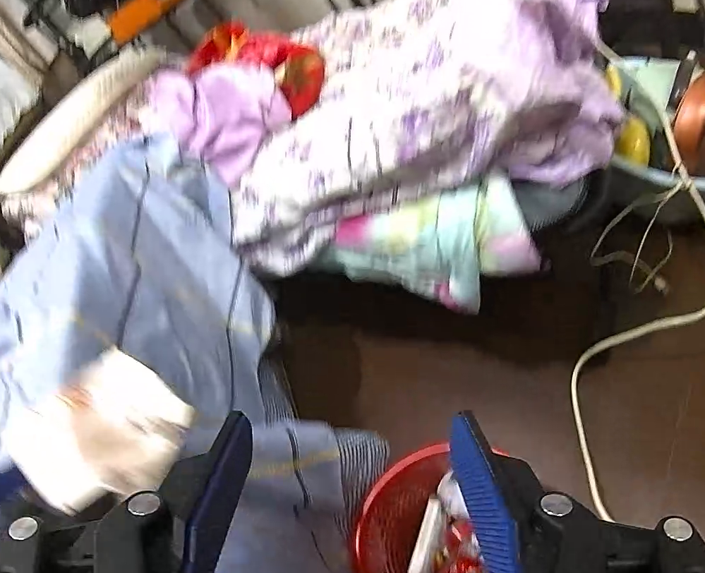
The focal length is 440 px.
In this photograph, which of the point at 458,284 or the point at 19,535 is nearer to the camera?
the point at 19,535

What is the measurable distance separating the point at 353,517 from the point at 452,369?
1.057 feet

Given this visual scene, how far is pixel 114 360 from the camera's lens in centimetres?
20.5

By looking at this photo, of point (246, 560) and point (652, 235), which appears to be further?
point (652, 235)

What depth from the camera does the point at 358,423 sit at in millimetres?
692

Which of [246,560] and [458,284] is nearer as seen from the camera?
[246,560]

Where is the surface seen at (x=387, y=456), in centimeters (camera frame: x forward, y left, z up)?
(49.2, -4.2, -20.4)

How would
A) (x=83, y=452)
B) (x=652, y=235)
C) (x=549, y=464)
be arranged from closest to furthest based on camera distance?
(x=83, y=452)
(x=549, y=464)
(x=652, y=235)

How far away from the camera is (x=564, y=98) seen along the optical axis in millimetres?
316

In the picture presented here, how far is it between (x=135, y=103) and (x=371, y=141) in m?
1.18

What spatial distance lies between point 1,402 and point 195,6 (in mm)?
1726

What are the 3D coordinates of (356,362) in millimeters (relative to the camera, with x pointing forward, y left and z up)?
(769, -6, -135)

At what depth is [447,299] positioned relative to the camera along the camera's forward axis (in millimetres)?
497

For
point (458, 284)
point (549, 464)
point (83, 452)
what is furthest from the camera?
point (549, 464)

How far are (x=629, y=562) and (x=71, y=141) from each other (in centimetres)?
147.4

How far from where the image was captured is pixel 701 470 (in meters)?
0.40

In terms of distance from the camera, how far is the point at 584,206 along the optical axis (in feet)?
1.19

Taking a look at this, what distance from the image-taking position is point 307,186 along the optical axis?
1.610 feet

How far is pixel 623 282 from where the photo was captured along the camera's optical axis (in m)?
0.61

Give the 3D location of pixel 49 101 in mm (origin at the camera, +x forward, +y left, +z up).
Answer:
(2533, 2324, 1470)

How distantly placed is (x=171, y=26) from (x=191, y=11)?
0.15 metres

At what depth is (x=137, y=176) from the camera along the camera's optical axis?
1.790 ft

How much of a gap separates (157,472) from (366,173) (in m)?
0.35
